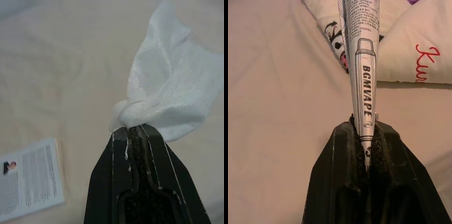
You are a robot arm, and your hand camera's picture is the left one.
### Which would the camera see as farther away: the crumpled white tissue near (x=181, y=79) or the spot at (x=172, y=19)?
The spot at (x=172, y=19)

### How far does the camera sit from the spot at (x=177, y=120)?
10.4 centimetres

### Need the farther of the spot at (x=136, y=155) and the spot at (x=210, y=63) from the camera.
The spot at (x=210, y=63)

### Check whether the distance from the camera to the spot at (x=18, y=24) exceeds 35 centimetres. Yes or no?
Yes

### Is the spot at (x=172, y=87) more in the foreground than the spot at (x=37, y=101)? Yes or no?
Yes

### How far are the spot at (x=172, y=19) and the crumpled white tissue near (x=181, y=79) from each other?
5.3 centimetres

